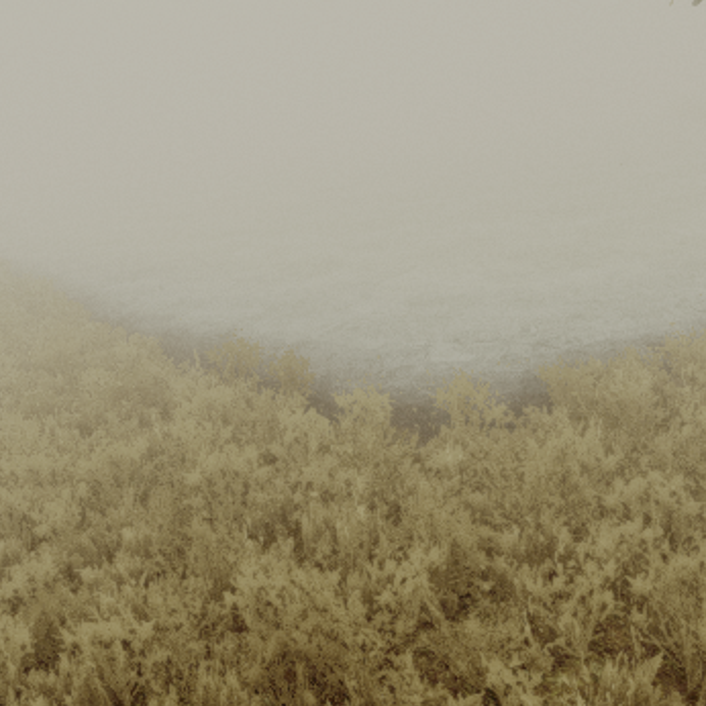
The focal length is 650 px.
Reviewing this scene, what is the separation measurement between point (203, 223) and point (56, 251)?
620cm

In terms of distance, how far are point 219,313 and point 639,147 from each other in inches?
1113

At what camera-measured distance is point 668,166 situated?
26.5 metres

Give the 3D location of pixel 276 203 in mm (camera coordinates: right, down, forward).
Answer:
(-3751, -7228, 30530)

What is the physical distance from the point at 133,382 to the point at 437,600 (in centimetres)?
443

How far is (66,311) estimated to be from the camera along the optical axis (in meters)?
11.2

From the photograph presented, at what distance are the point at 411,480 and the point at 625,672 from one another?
206cm

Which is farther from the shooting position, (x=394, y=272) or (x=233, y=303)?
(x=394, y=272)

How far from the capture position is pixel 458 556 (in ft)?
14.7

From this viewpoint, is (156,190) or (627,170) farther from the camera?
(156,190)

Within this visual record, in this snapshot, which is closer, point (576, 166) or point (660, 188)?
point (660, 188)

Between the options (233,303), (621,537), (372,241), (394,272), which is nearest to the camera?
(621,537)

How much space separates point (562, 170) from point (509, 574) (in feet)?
92.4

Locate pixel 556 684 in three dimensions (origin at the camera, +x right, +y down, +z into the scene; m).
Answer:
(1.06, 1.78, 3.96)

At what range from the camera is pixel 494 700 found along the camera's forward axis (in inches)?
152

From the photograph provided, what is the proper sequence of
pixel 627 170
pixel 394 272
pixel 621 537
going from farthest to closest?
pixel 627 170 → pixel 394 272 → pixel 621 537

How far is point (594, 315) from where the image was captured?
10.2 meters

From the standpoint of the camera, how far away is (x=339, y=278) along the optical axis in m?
14.0
